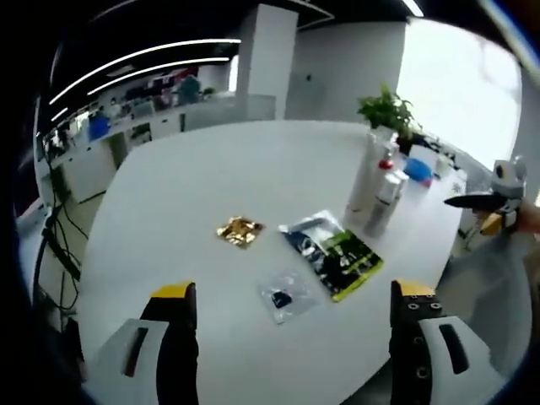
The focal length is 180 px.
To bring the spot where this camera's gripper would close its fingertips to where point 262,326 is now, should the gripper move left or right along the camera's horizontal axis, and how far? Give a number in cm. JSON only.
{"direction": "left", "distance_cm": 2.7}

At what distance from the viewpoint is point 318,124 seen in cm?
113.4

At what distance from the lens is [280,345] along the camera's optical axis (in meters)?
0.162

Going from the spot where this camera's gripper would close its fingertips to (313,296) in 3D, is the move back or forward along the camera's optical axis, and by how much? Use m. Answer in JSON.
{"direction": "forward", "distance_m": 0.094}

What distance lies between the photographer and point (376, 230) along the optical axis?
0.306 meters

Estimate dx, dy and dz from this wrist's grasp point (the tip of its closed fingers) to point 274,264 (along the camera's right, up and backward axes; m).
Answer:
(-0.017, -0.034, -0.132)

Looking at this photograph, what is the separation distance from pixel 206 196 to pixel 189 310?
340 mm

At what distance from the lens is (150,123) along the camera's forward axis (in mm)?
1471

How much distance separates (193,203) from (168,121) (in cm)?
199.7

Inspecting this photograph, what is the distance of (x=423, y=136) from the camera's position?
921 mm

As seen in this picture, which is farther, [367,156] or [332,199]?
[332,199]

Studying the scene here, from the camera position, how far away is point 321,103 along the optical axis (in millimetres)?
2633

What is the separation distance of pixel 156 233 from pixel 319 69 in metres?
3.248

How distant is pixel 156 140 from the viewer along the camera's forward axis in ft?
2.391

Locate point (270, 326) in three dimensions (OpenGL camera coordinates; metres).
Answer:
(-0.021, -0.144, -0.181)

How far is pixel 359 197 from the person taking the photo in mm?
302

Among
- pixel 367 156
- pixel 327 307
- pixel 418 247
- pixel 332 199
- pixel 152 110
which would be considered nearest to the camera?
pixel 327 307

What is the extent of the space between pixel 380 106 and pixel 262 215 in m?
0.936

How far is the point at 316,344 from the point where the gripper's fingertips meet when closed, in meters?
0.125

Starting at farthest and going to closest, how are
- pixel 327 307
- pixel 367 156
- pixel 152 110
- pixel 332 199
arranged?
1. pixel 152 110
2. pixel 332 199
3. pixel 367 156
4. pixel 327 307

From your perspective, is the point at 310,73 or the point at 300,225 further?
the point at 310,73

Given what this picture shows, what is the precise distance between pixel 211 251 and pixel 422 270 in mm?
379

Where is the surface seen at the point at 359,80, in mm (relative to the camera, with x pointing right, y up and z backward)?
(1041, 1852, -1968)

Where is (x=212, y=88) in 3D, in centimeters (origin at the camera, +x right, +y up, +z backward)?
(-218.5, 346.3, -399.4)

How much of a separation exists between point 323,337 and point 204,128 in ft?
3.503

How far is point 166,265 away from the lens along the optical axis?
0.734 ft

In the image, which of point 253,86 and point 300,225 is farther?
point 253,86
